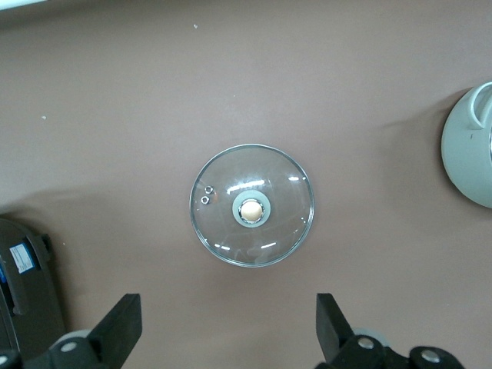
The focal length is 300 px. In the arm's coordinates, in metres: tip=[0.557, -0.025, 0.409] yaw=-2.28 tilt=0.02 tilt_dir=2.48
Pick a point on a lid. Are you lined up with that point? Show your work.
Lid: at (251, 200)
Where the gripper would land: (243, 199)
Offset right in the image ~ 0.017 m
Offset up in the image ~ -0.001 m
Image right, in the arm's axes = (cos(yaw), sin(yaw)) = (cos(-2.28), sin(-2.28)) = (-0.651, -0.759)
Image up, in the arm's axes = (-sin(yaw), cos(yaw)) = (0.759, -0.651)
Move = offset right * image right + offset up * image up = 0.017 * (-0.651, -0.759) + (-0.001) * (0.759, -0.651) = (-0.012, -0.012) m
New position = tip + move = (0.557, -0.025) + (-0.012, -0.012) = (0.545, -0.037) m
Distance to move = sqrt((-0.012)**2 + (-0.012)**2) = 0.017 m
Lined up (within 0.02 m)? 0.017 < 0.02, so yes
